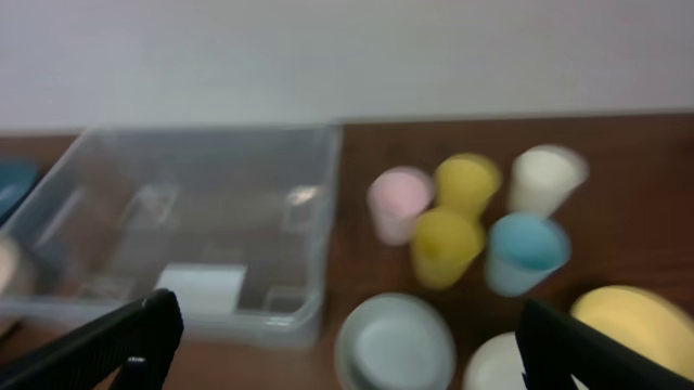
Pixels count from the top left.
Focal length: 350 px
Query: Roughly where is the cup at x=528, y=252 relative to the camera, in cm? Use x right, y down, z forward for the axes and give x, y, z.
Result: (21.8, 7.0, 41.3)
